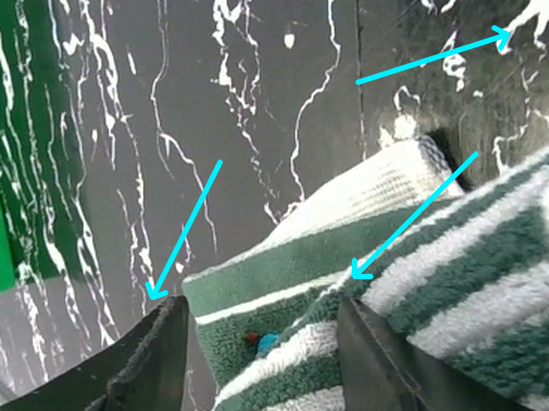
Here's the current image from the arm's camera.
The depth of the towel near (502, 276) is 105 millimetres.
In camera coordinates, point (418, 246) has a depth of 122 millimetres.
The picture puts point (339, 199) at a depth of 174 millimetres.
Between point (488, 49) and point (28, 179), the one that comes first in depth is point (488, 49).
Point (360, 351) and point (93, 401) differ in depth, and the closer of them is point (93, 401).
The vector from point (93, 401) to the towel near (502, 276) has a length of 73 millimetres.
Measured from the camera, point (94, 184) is 322 millimetres away.
